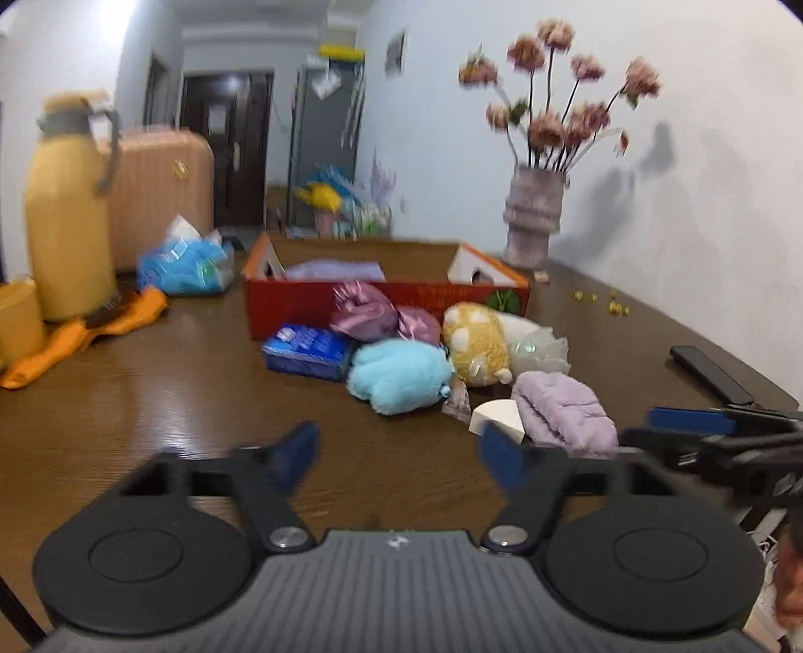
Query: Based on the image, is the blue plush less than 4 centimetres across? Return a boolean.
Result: False
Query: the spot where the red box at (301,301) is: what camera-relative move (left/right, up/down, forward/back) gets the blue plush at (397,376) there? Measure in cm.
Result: Left 9.7 centimetres, then up 6.6 centimetres, then forward 7.8 centimetres
